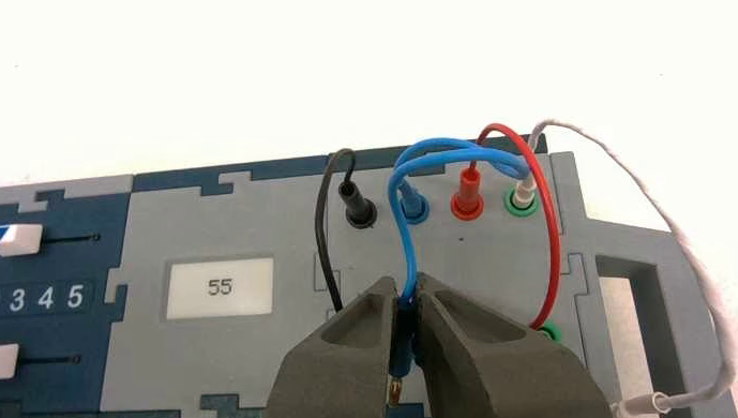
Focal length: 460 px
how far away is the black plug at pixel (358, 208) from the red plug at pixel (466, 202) 1.7 inches
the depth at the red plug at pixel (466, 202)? 7.3 inches
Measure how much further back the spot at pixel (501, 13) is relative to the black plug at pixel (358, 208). 5.6 inches
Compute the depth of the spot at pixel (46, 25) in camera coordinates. 15.8 inches
